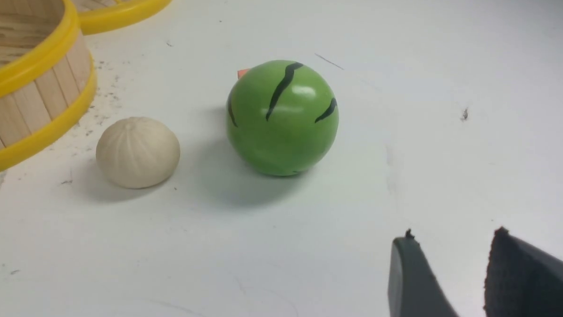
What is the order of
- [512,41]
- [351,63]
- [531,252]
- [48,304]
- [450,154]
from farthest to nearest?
[512,41]
[351,63]
[450,154]
[48,304]
[531,252]

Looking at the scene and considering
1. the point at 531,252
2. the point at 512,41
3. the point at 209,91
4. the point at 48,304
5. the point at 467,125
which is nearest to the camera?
the point at 531,252

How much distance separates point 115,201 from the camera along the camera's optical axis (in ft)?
0.924

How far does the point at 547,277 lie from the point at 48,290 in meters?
0.238

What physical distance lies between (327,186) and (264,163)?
1.97 inches

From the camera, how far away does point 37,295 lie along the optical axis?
0.760 feet

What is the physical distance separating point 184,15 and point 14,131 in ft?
0.819

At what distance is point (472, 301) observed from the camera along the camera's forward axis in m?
0.231

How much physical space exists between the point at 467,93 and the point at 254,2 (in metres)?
0.271

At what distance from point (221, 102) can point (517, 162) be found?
0.235 metres

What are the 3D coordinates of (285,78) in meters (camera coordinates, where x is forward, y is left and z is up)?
(0.259, -0.002, 0.048)

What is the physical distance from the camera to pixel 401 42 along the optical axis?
0.446 metres

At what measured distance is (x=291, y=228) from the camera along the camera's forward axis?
267mm

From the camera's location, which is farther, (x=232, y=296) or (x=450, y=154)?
(x=450, y=154)

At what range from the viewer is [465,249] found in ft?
0.842

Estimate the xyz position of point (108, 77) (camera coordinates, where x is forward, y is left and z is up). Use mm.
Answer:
(390, 156, 73)

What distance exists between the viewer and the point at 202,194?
0.287 m

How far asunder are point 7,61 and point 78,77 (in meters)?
0.072

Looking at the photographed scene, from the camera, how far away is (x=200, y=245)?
257 millimetres

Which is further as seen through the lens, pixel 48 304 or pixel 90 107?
pixel 90 107

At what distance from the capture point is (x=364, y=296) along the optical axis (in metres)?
0.233

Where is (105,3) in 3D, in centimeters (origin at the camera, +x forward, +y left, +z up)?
(45.8, 18.5, 16.4)

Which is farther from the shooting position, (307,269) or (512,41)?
(512,41)
